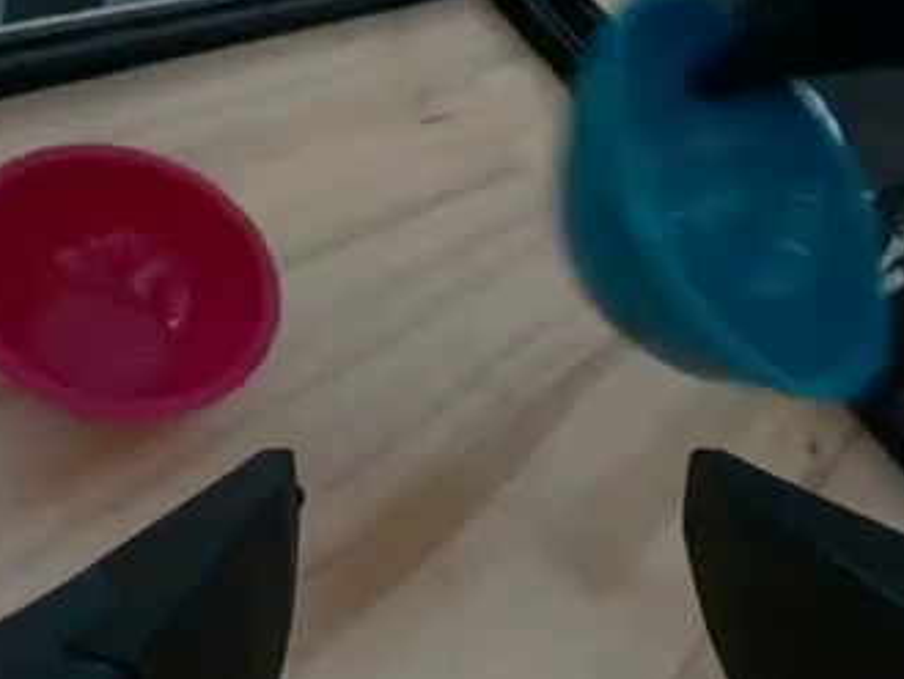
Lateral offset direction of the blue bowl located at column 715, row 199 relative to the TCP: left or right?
Right.
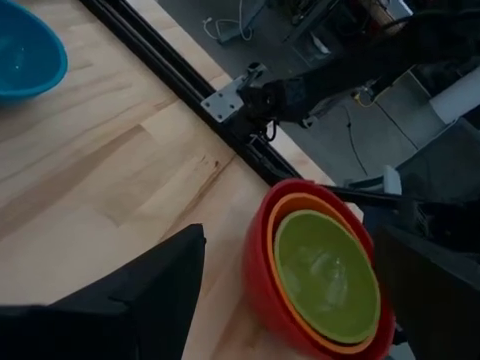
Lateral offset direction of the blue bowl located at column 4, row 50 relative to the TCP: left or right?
Left.
